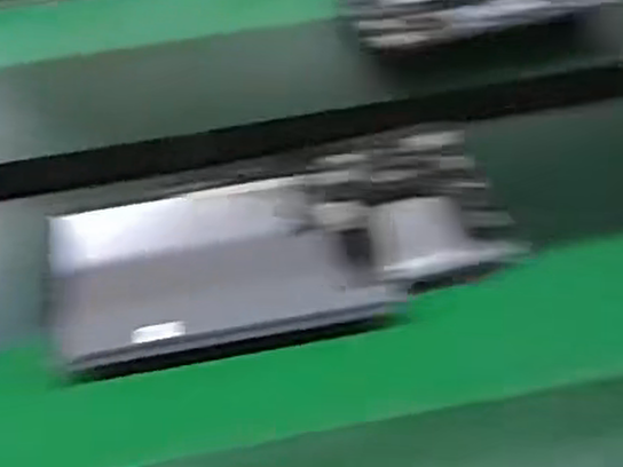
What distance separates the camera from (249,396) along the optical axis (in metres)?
0.678

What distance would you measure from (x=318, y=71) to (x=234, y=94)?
103 millimetres

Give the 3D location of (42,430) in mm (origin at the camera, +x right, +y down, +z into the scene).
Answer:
(-198, 145, 630)

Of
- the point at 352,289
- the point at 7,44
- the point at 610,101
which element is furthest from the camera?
the point at 7,44

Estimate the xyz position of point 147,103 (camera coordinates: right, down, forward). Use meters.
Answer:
(-0.193, -0.152, 1.001)

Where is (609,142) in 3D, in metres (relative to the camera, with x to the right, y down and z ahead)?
(0.304, -0.093, 0.869)

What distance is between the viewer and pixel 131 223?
680 millimetres

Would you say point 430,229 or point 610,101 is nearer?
point 430,229

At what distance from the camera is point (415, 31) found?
866 mm

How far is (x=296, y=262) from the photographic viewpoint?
669 millimetres

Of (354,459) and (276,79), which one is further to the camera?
(276,79)

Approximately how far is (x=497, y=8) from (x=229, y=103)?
0.322 meters

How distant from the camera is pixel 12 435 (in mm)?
621

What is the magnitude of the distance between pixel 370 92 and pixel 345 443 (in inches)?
18.00

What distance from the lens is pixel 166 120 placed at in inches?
39.76

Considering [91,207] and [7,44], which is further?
[7,44]

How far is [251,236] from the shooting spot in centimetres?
68.1

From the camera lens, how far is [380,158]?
709mm

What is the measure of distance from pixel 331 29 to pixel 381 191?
0.350 meters

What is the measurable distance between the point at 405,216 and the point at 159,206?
0.198m

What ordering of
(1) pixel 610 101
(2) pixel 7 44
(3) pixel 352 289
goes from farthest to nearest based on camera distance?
(2) pixel 7 44
(1) pixel 610 101
(3) pixel 352 289

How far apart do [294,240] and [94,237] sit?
158 millimetres

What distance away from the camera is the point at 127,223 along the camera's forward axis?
2.231ft
